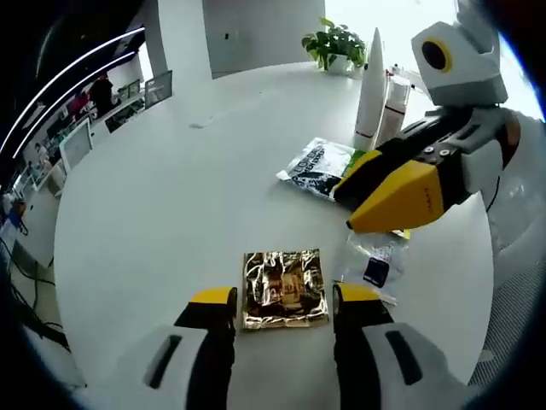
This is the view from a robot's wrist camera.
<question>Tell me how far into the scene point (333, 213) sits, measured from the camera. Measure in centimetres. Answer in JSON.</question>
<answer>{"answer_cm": 17.0}</answer>
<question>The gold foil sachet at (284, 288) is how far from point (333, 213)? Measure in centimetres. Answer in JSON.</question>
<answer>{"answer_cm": 8.5}</answer>
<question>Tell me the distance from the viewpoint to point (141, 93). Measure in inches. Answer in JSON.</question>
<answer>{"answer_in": 61.5}</answer>
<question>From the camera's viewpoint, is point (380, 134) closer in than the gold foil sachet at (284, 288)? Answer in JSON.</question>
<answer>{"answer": false}</answer>
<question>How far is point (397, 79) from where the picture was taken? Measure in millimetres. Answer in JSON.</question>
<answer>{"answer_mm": 143}</answer>
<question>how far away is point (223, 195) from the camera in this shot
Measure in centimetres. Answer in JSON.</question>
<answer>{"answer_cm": 19.4}</answer>
